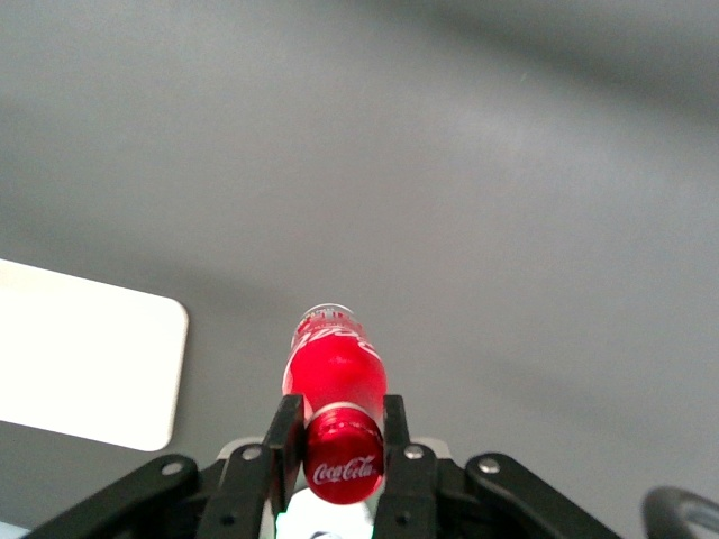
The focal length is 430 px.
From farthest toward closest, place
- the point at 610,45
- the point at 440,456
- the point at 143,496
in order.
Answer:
the point at 610,45 > the point at 440,456 > the point at 143,496

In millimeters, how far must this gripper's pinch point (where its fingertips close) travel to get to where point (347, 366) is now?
33

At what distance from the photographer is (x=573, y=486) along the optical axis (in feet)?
2.361

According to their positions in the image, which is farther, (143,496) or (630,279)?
(630,279)

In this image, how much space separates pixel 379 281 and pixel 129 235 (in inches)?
14.86

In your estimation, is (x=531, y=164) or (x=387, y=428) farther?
(x=531, y=164)

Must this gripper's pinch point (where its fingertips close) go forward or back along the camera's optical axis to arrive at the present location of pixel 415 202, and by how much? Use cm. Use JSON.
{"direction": "forward", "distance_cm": 46.7}

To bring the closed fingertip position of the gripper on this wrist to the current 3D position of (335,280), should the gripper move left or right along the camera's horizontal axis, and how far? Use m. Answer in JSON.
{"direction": "left", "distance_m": 0.034}

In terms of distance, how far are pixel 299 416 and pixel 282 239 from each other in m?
0.511

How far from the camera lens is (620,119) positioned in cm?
59.2

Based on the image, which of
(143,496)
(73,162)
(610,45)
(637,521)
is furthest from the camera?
(637,521)

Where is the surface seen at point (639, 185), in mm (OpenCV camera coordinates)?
(392, -120, 612)

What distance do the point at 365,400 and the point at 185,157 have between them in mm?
551

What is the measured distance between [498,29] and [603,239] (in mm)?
330

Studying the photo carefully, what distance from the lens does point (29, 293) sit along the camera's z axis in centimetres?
66.2

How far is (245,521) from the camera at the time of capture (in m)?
0.088

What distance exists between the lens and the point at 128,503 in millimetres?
92

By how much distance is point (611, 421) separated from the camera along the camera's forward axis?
693 millimetres

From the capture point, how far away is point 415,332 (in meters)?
0.665

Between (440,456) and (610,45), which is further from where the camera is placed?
(610,45)

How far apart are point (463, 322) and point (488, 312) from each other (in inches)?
1.58

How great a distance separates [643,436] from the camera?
0.698 metres

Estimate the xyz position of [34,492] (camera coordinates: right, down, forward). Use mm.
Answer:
(-577, 389, 750)

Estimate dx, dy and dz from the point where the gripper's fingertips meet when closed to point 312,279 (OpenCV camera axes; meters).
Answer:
(-0.068, -0.040, 0.494)

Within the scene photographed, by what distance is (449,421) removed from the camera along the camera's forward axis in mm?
697

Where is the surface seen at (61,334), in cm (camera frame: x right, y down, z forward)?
(-47.8, 10.1, 67.5)

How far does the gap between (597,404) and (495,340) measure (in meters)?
0.201
